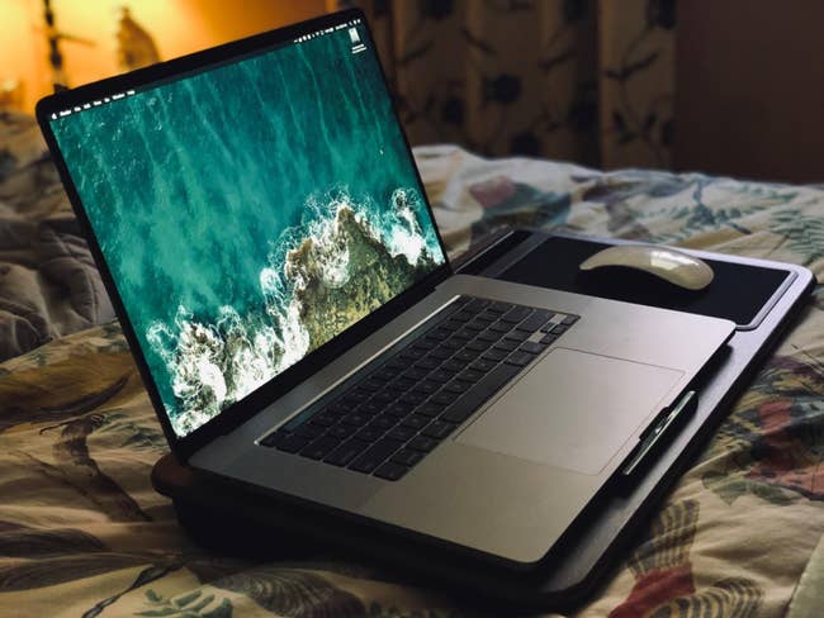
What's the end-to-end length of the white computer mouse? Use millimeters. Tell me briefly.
Somewhere around 100mm.
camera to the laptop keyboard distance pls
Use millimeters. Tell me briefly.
That's 1193mm.
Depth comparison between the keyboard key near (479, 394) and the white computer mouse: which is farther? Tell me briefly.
That would be the white computer mouse.
